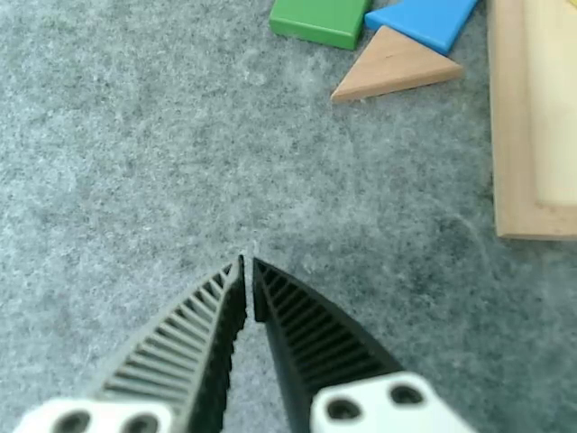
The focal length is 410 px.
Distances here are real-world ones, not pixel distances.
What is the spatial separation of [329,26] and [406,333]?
0.234 ft

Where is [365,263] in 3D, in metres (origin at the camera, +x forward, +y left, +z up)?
(0.091, -0.019, -0.011)

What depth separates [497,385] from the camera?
0.08 metres

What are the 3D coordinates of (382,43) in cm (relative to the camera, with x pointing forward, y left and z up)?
(9.6, -2.4, 3.9)

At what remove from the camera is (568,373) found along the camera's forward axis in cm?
8.3

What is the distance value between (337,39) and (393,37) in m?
0.01

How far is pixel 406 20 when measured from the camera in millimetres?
95

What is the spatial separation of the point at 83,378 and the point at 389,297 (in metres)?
0.07

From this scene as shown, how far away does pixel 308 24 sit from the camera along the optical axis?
0.317 feet

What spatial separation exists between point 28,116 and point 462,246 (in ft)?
0.36

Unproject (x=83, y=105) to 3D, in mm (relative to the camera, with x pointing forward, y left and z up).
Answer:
(105, 50, 27)

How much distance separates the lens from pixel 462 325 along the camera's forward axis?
8.7 cm

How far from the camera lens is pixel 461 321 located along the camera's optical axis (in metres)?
0.09

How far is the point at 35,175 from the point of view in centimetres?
10.3

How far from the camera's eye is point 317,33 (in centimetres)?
9.8

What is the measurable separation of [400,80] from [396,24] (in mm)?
13

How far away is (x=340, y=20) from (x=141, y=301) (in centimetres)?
8.1

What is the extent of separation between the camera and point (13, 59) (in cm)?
10.8
